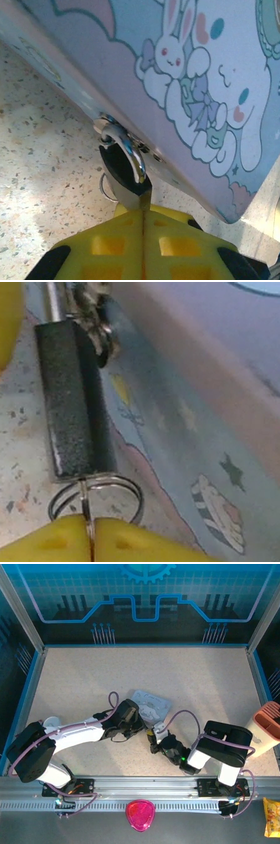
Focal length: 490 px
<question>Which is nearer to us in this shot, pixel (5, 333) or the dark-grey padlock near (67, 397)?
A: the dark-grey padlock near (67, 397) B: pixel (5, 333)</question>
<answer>B</answer>
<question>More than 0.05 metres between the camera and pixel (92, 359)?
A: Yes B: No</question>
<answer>A</answer>
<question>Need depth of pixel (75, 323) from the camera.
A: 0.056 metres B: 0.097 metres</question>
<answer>B</answer>
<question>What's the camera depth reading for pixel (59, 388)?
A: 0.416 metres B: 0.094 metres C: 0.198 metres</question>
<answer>B</answer>
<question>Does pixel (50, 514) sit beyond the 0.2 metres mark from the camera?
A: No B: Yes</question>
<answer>A</answer>
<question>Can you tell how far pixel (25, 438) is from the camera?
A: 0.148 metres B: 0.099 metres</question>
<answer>A</answer>
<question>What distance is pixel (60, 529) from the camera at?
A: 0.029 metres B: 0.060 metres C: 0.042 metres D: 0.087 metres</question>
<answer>D</answer>
